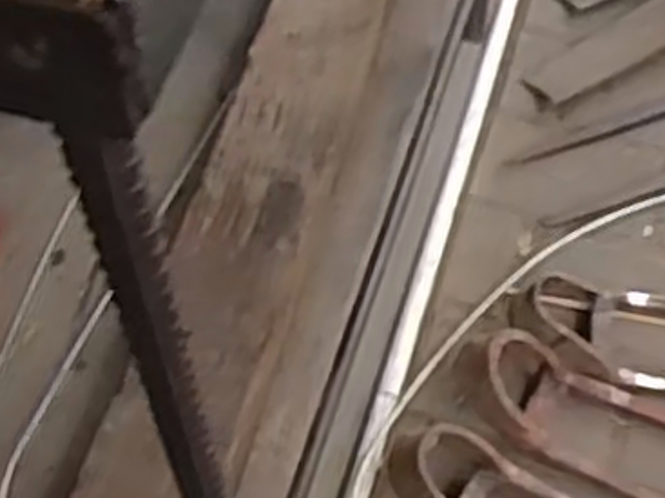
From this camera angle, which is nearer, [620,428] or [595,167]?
[620,428]

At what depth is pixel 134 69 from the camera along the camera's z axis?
0.859ft

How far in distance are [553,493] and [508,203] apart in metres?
0.33

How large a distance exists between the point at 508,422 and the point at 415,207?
10.00 inches

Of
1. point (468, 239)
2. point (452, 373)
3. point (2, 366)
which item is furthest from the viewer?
point (468, 239)

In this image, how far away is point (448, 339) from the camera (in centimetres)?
112.3

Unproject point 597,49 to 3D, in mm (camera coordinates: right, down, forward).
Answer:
(298, -225, 1334)

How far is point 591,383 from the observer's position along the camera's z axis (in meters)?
1.07

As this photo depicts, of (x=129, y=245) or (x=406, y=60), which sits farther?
(x=406, y=60)

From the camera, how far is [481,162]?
1.24 meters

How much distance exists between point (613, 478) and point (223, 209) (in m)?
0.43

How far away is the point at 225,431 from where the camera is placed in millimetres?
803

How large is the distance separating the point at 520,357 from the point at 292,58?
0.34 metres

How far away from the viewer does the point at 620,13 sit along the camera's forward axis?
135.9cm

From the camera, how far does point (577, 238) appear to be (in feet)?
3.91

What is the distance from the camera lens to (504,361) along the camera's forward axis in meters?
1.07

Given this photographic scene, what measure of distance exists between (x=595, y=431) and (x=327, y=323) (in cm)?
30.8

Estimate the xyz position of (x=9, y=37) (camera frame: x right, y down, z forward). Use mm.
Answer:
(-74, -49, 263)

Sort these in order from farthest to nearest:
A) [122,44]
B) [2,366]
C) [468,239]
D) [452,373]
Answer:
[468,239] > [452,373] > [2,366] > [122,44]

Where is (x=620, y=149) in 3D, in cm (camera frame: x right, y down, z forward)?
(31.1, -10.8, 128.0)

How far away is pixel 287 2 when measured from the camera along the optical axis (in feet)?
3.33

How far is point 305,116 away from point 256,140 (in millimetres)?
46

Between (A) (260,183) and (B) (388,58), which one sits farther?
(B) (388,58)
